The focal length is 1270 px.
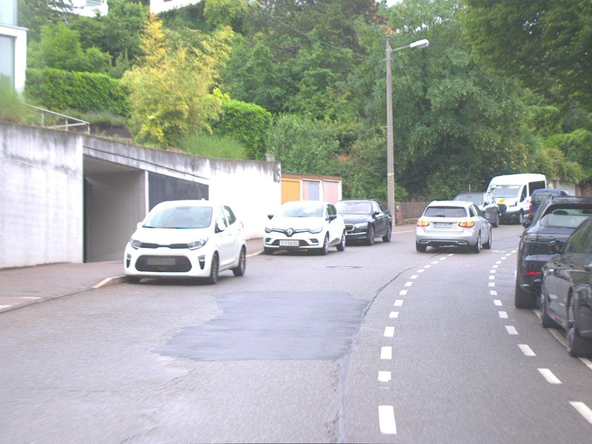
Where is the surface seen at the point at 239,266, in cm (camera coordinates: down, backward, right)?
(83, -2378, -107)

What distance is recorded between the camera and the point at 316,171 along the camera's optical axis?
65392 mm

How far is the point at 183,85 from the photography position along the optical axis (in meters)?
42.3

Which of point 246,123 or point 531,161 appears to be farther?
point 531,161

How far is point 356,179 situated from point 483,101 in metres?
9.83

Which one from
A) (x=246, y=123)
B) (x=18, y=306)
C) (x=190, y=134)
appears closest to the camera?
(x=18, y=306)

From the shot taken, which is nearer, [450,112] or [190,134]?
[190,134]

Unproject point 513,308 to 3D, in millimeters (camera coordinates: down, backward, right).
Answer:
(1302, -19215, 3285)

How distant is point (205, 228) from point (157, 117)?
1972 centimetres

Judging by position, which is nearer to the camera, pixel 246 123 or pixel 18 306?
pixel 18 306

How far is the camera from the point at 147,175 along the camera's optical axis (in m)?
33.2

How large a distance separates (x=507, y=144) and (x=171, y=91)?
3019 cm

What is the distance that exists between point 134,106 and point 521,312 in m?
30.4

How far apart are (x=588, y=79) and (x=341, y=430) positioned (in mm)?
15176

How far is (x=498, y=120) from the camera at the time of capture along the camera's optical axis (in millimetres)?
70571

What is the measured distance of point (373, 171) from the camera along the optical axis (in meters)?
70.2

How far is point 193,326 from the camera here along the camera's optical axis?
619 inches

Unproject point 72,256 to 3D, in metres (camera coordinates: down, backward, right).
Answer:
(0.74, -27.02, -4.77)

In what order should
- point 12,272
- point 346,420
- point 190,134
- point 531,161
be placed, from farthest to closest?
point 531,161 > point 190,134 > point 12,272 > point 346,420

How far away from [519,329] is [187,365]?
569cm

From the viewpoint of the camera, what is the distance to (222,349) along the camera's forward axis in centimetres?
1321

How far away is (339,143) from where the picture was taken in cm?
6650

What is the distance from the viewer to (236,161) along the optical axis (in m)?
40.2
